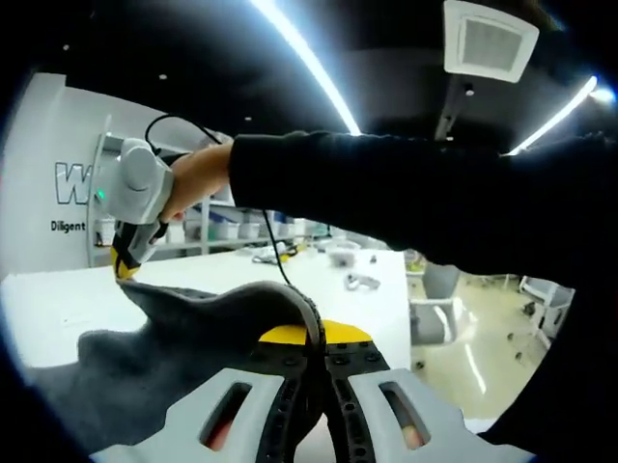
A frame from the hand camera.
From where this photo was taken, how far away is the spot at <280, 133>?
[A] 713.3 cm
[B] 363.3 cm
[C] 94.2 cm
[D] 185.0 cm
B
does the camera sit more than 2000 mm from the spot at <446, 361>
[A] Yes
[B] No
B
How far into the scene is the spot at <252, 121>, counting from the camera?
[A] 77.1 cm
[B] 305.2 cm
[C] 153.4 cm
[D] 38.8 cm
B
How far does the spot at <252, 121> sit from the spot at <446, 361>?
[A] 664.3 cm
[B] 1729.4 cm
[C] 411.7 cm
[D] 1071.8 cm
C
